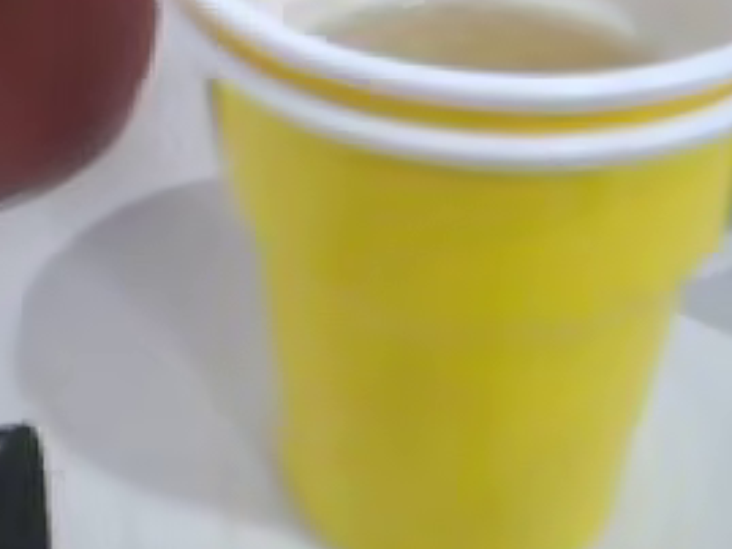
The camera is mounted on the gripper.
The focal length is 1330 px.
Depth of pixel <104, 536> from the viewer? Answer in millimeters. Answer in JSON.
Answer:
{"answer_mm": 177}
How far from pixel <58, 482> is pixel <629, 175>? Answer in millimeters. Answer in JSON.
Answer:
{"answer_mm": 97}
camera to pixel <74, 376> distance pls
Answer in millimeters. Answer in JSON.
Answer:
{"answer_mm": 199}
At what distance from the camera does pixel <28, 80> appear? Answer in millimeters. Answer in JSON.
Answer:
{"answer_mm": 213}
Is pixel <629, 175> more than 50 millimetres from where the picture was taken? Answer in JSON.
Answer:
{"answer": true}
